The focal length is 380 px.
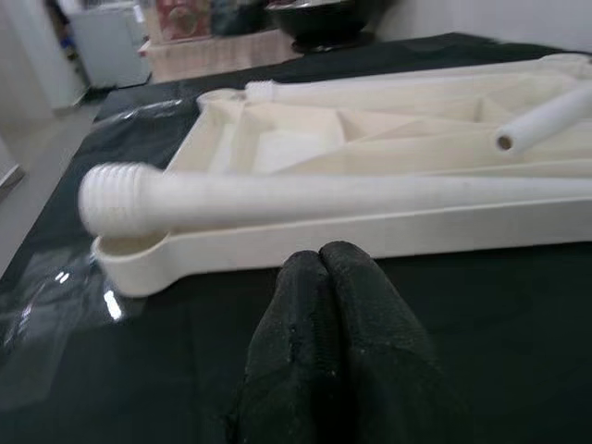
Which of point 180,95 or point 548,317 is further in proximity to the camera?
point 180,95

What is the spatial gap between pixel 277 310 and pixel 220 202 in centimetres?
16.7

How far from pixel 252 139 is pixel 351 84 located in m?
0.15

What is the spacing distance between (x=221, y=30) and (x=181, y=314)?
1.24 meters

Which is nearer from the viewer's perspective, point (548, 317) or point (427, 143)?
point (548, 317)

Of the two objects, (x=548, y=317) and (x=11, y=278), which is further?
(x=11, y=278)

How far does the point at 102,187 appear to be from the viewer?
0.22m

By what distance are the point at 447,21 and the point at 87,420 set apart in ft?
3.40

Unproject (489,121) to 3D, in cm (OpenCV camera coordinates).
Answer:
(20.3, -10.7, 39.8)

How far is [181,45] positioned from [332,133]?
3.387 feet

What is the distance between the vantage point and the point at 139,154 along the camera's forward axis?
44.6cm

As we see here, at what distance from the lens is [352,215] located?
0.786ft

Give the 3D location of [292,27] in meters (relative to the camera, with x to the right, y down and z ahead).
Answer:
(-0.019, -0.555, 1.063)

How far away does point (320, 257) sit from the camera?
0.10 meters

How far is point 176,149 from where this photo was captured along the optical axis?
44.7 cm

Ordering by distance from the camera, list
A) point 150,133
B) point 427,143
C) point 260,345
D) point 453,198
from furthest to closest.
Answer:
1. point 150,133
2. point 427,143
3. point 453,198
4. point 260,345

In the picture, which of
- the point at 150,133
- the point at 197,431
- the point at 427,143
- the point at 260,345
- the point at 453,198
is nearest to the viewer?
the point at 260,345

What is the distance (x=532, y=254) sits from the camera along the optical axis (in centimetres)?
24.3

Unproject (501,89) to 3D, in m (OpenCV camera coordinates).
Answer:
(0.235, -0.155, 0.433)

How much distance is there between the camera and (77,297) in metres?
0.26

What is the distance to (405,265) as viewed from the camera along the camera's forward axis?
0.808ft

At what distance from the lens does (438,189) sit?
0.792 ft

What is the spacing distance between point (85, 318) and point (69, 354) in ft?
0.09
